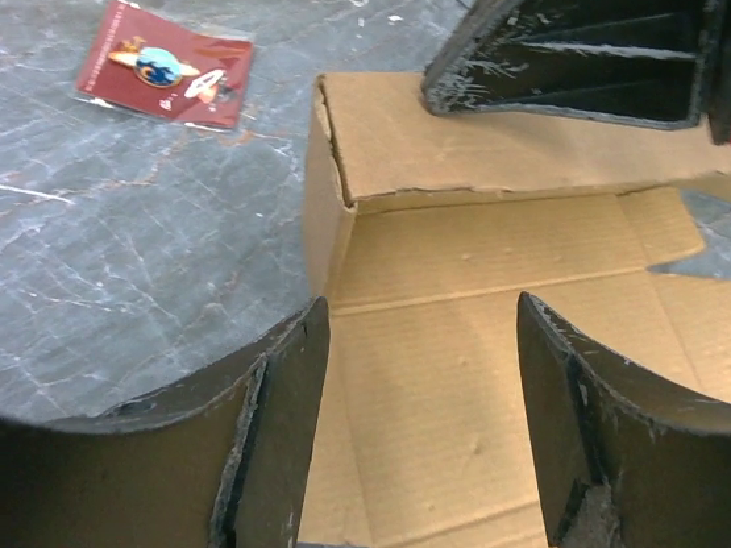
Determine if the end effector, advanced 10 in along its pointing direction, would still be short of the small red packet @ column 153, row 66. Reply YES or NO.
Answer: NO
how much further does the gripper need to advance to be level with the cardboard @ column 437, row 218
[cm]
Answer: I'd say 9.6 cm.
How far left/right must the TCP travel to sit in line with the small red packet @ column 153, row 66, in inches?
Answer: Roughly 5.2 in left for the small red packet @ column 153, row 66.
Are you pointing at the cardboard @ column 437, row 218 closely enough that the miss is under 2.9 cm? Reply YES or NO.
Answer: NO
